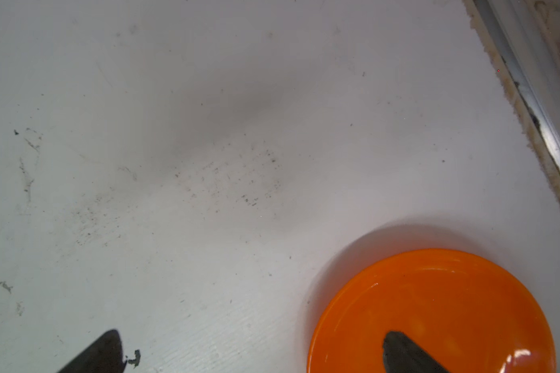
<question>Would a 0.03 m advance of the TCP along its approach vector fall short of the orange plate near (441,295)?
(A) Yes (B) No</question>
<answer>A</answer>
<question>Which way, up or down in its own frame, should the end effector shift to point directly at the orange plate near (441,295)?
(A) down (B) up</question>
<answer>A</answer>
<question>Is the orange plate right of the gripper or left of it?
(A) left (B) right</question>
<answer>B</answer>
